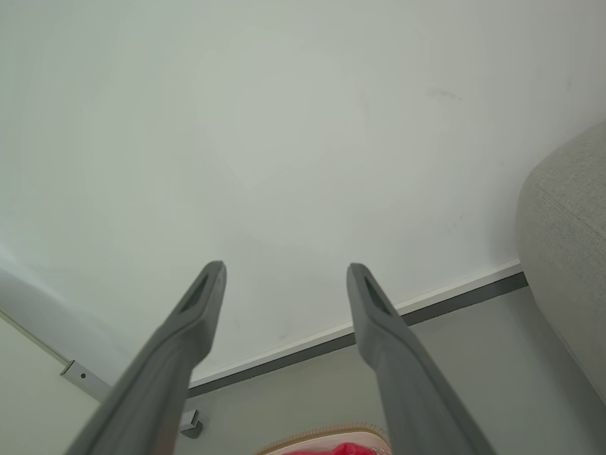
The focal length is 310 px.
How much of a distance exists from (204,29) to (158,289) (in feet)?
1.89

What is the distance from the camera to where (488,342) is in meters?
0.58

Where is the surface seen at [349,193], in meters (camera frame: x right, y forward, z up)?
(0.083, 0.577, 0.063)

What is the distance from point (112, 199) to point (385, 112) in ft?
1.85

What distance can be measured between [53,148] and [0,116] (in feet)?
0.37

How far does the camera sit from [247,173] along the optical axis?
0.58 meters

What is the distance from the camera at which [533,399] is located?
46.3 cm

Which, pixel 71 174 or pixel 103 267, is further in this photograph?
pixel 103 267

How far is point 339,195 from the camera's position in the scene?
582 mm

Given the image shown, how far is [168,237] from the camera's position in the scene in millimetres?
673

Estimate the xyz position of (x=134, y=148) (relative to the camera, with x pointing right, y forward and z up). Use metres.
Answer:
(-0.320, 0.582, 0.150)

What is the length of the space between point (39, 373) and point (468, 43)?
1090 millimetres

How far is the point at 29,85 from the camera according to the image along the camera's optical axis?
54.0cm

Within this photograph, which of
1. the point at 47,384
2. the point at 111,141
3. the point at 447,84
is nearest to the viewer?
the point at 447,84

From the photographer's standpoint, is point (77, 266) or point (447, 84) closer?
point (447, 84)

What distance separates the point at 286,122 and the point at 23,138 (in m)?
0.54

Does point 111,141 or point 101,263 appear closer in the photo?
point 111,141

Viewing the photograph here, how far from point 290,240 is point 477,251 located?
36.7cm

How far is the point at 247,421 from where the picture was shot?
2.480 feet

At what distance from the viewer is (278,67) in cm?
49.1

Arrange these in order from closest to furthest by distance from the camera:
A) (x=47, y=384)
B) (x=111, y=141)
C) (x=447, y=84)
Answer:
(x=447, y=84) → (x=111, y=141) → (x=47, y=384)

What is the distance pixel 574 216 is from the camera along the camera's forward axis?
30.7 centimetres

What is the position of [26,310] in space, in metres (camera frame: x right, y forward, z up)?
(-0.845, 0.868, -0.251)
